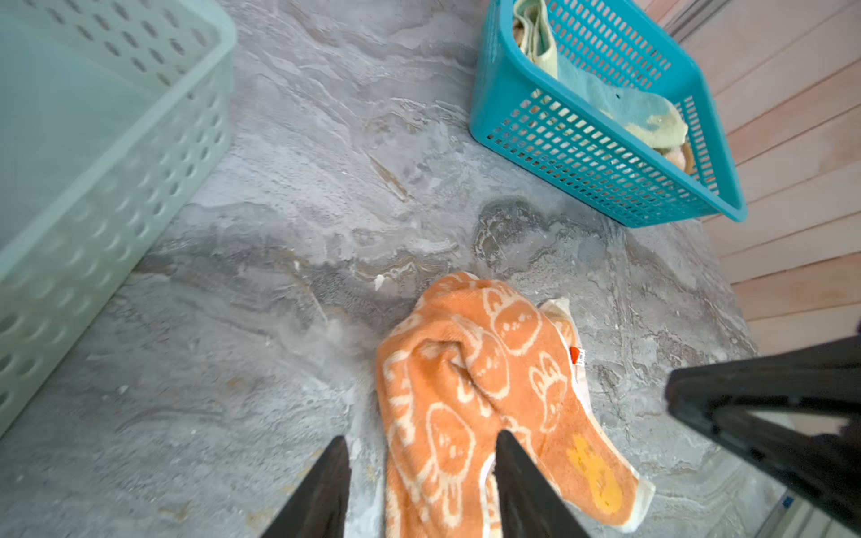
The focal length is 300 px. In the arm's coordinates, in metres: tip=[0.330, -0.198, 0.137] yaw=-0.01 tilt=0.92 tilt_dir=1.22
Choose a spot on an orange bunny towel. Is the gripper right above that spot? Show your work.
Orange bunny towel: pixel (465, 396)
Spot straight below the gripper: (341, 428)
Gap right in the picture ≈ 0.071 m
Gap up in the picture ≈ 0.018 m
Picture right, in the arm's axes = (cos(yaw), sin(yaw)) = (cos(-0.01), sin(-0.01)) = (1.000, -0.010)
Picture up, in the arm's axes = (-sin(yaw), cos(yaw)) = (0.010, 1.000)
Move = gap right × picture right + gap up × picture up = 0.071 × (1.000, -0.010) + 0.018 × (0.010, 1.000) = (0.071, 0.017) m
New position = tip + move = (0.330, -0.198) + (0.071, 0.017) = (0.401, -0.181) m
Length of the move = √(0.071² + 0.017²) = 0.073 m
Lined up (within 0.02 m)? 0.073 ≥ 0.02, so no
